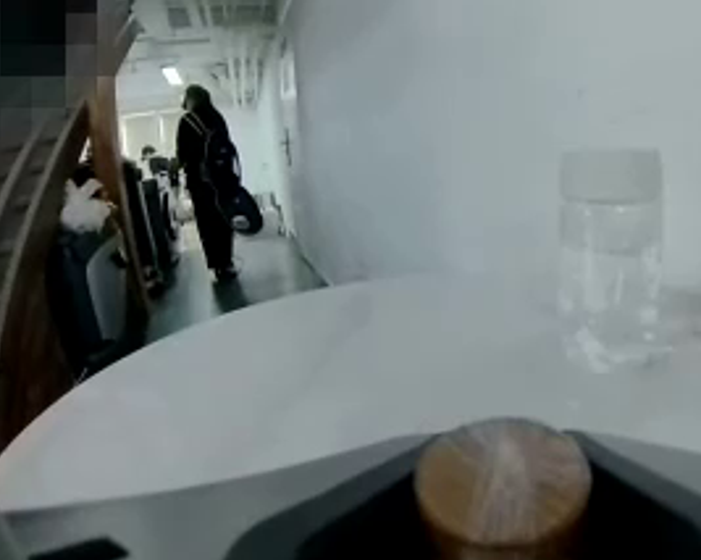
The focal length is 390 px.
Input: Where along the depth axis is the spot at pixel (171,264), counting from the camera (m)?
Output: 3.989
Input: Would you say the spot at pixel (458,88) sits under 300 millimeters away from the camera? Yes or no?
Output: no
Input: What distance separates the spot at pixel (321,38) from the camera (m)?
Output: 1.794
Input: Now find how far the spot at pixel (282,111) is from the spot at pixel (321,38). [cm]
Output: 195.3
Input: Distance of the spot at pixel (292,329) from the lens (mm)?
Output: 408
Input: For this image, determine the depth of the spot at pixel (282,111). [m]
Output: 3.647
